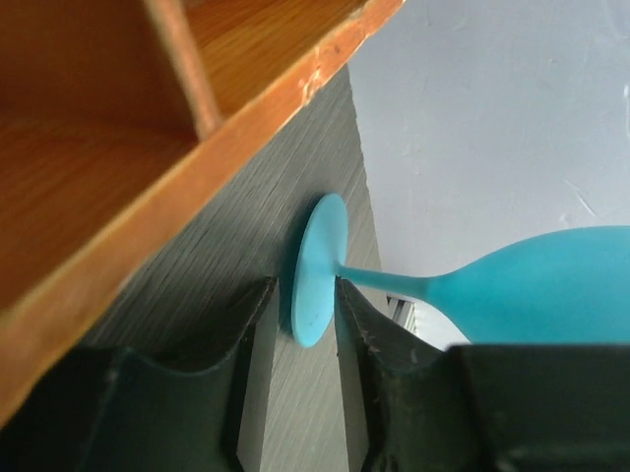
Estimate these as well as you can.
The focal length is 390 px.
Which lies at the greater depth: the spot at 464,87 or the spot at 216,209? The spot at 464,87
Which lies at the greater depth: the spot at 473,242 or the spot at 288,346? The spot at 473,242
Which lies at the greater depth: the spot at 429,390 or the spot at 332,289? The spot at 332,289
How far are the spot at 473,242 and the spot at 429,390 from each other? 31.7 cm
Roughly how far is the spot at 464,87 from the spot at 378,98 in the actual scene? 5.3 cm
